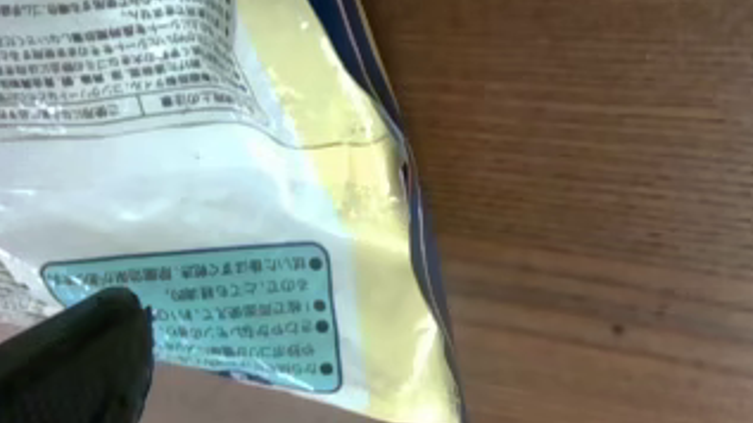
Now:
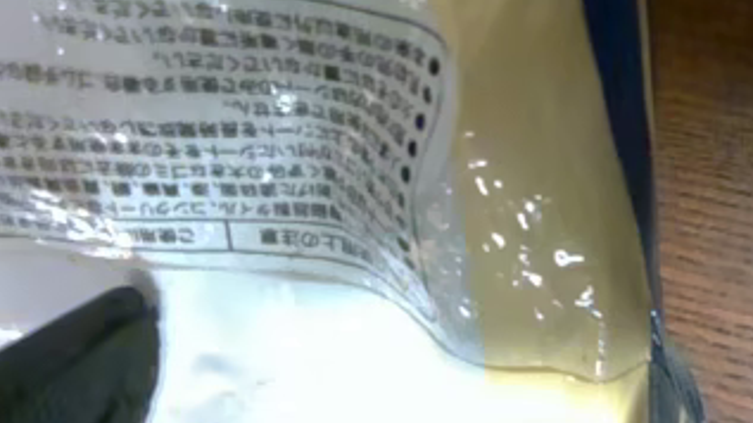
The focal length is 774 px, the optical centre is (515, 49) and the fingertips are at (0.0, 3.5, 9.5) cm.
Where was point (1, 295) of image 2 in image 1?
[9, 166]
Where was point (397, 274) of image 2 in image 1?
[248, 105]
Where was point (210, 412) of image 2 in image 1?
[156, 223]
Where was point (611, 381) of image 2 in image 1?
[375, 143]
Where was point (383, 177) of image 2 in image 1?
[221, 41]
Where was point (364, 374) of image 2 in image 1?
[245, 184]
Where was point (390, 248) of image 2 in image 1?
[240, 88]
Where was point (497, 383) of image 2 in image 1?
[313, 158]
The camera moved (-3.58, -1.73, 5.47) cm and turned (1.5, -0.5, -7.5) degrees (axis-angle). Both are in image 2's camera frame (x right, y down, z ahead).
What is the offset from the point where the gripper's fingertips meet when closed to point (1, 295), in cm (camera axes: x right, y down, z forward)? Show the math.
Match in image 1: (9, 166)
Lens distortion: small
Without the rotation = (9, 166) rotated by (-1.5, 0.5, 7.5) degrees = (5, 119)
Disparity in y = 119 - 295 = -176 px
Pixels from centre = 119 - 49 = 70 px
Depth = (focal length × move down - pixels from centre × move ahead) / disparity = (774 × (-1.73) - 70 × 5.47) / (-176) = (-1339.02 - 382.9) / (-176) = -1721.92 / (-176) = 9.8 cm
Right of the camera = (x - centre x) × depth / focal length = (1 - 515) × 9.8 / 774 = -6.5 cm
Down from the camera = (y - centre y) × depth / focal length = (295 - 49) × 9.8 / 774 = 3.1 cm
Offset = (right, down, depth) - fingertips = (-6.5, 3.1, 9.8) - (0.0, 3.5, 9.5) = (-6.5, -0.4, 0.3) cm
Would closing now pinch that exact spot? no
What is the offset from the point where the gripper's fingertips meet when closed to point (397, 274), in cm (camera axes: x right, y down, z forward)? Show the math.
Match in image 1: (248, 105)
Lens distortion: small
Without the rotation = (248, 105) rotated by (-1.5, 0.5, 7.5) degrees = (249, 90)
Disparity in y = 90 - 274 = -184 px
Pixels from centre = 90 - 49 = 41 px
Depth = (focal length × move down - pixels from centre × move ahead) / disparity = (774 × (-1.73) - 41 × 5.47) / (-184) = (-1339.02 - 224.27) / (-184) = -1563.29 / (-184) = 8.5 cm
Right of the camera = (x - centre x) × depth / focal length = (397 - 515) × 8.5 / 774 = -1.3 cm
Down from the camera = (y - centre y) × depth / focal length = (274 - 49) × 8.5 / 774 = 2.5 cm
Offset = (right, down, depth) - fingertips = (-1.3, 2.5, 8.5) - (0.0, 3.5, 9.5) = (-1.3, -1.0, -1.0) cm
Would closing now pinch that exact spot? maybe
